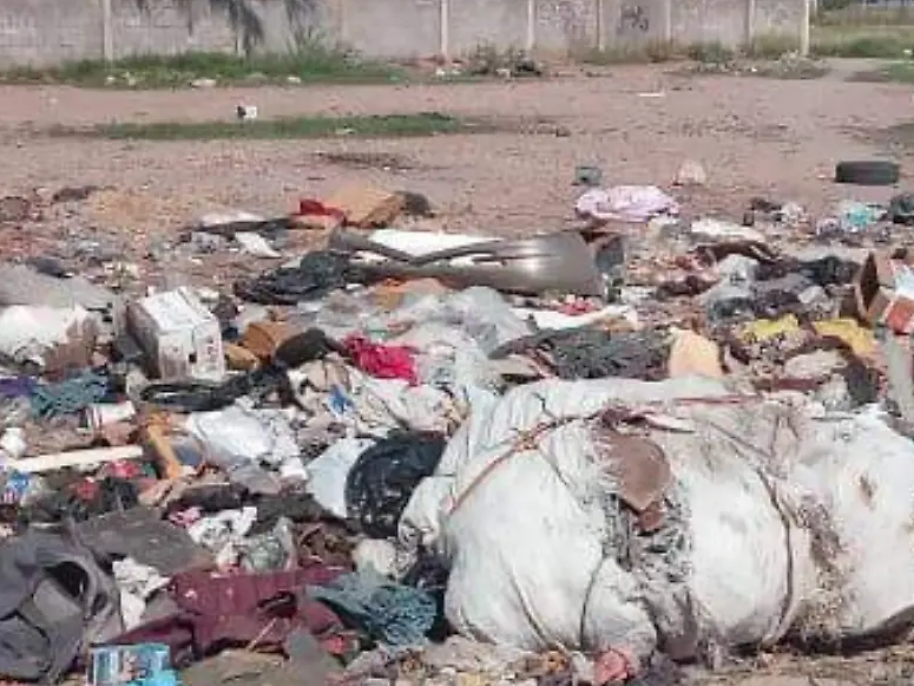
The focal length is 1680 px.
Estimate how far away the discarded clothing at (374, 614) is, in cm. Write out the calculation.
Edge pixels: (309, 591), (438, 626)
Real size ≈ 37.1 cm
Size in pixels = √((438 − 309)² + (626 − 591)²) = 134 px
Depth = focal length × real size ÷ size in pixels = 1680 × 37.1 ÷ 134 = 465.1 cm
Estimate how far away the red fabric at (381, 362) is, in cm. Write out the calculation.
Edge pixels: (343, 351), (418, 368)
Real size ≈ 32.9 cm
Size in pixels = √((418 − 343)² + (368 − 351)²) = 77 px
Depth = focal length × real size ÷ size in pixels = 1680 × 32.9 ÷ 77 = 717.8 cm
